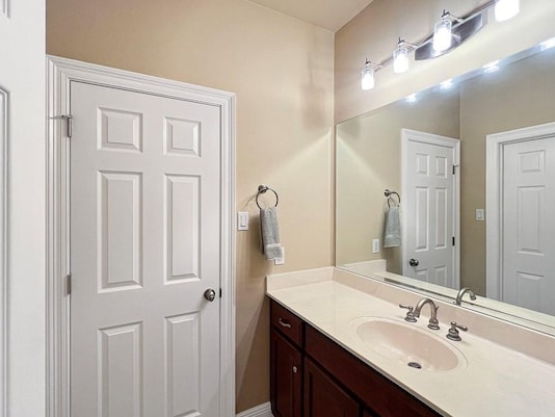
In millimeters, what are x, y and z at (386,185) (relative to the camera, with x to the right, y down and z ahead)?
(697, -143, 1778)

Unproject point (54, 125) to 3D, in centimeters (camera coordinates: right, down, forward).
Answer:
(-97, -36, 130)

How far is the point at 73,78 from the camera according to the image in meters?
1.34

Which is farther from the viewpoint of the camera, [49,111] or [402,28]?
[402,28]

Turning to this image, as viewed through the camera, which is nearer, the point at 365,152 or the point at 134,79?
the point at 134,79

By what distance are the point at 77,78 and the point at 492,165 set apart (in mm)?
1917

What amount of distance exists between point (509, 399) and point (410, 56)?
1.52 m

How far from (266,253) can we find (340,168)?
84 centimetres

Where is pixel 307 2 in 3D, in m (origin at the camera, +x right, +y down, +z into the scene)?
(0.19, -1.25, 1.76)

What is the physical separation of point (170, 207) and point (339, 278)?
1201 mm

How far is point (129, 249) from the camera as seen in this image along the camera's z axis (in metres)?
1.45

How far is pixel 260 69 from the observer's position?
1800 mm

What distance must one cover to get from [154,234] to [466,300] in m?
1.55

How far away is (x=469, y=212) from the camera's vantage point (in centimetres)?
133

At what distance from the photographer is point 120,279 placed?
143 cm

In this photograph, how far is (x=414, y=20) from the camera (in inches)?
58.0

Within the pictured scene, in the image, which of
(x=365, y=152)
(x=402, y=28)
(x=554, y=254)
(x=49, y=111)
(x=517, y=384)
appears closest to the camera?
(x=517, y=384)

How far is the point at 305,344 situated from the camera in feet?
4.59

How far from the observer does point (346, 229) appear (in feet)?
6.56

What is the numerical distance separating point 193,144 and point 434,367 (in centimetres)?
157

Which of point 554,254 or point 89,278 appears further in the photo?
point 89,278

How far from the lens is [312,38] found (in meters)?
1.97

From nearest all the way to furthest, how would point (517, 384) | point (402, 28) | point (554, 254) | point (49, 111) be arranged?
point (517, 384), point (554, 254), point (49, 111), point (402, 28)
